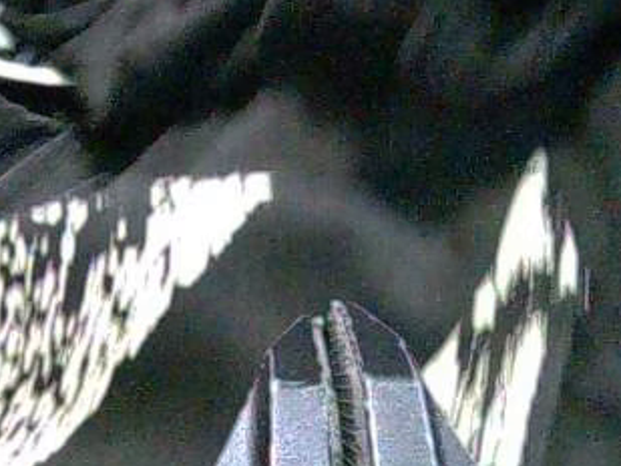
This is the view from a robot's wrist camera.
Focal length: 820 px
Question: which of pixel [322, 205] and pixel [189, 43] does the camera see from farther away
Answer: Pixel [189, 43].

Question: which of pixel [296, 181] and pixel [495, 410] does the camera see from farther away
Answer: Pixel [296, 181].

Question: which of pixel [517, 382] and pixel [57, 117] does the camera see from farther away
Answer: Pixel [57, 117].

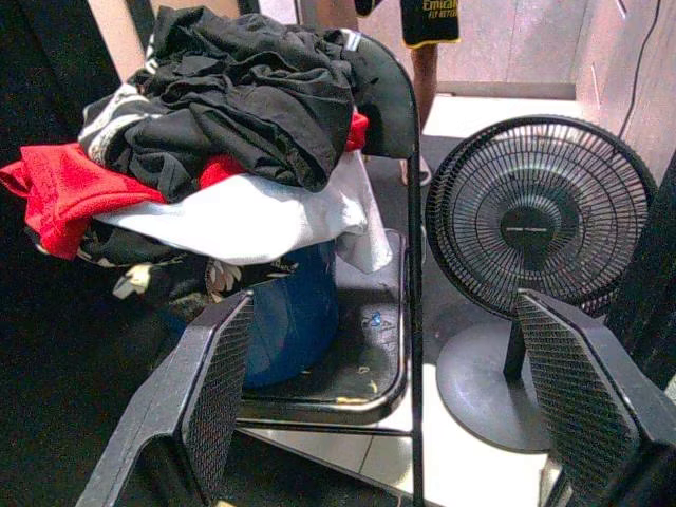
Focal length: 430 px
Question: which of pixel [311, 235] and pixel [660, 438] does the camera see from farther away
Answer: Pixel [311, 235].

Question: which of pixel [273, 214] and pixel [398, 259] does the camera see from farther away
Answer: Pixel [398, 259].

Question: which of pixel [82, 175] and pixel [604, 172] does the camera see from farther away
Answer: Pixel [604, 172].

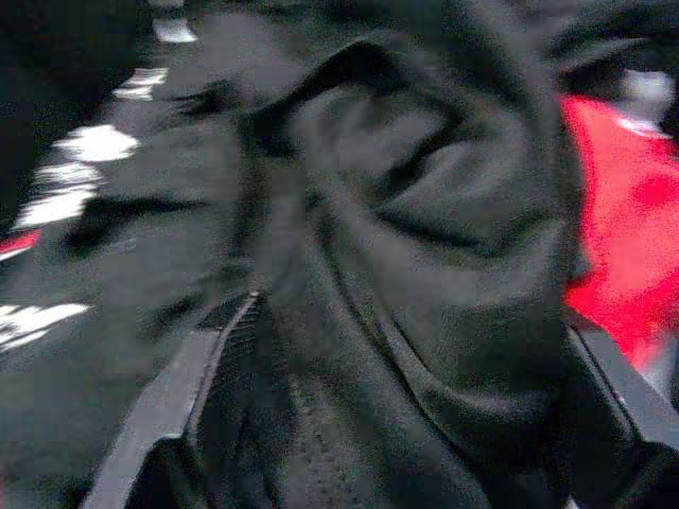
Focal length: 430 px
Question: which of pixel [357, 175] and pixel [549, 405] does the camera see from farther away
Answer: Pixel [357, 175].

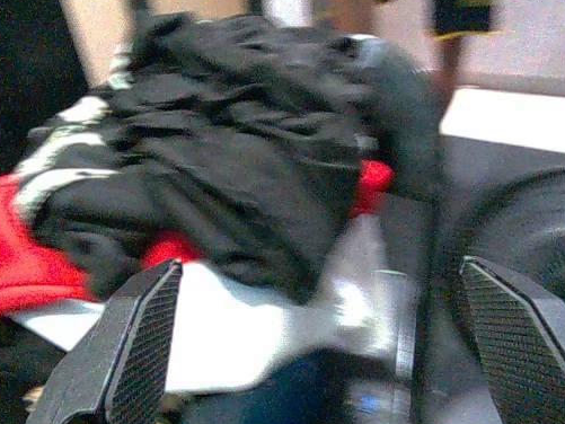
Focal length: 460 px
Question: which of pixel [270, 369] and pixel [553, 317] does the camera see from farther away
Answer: Pixel [270, 369].

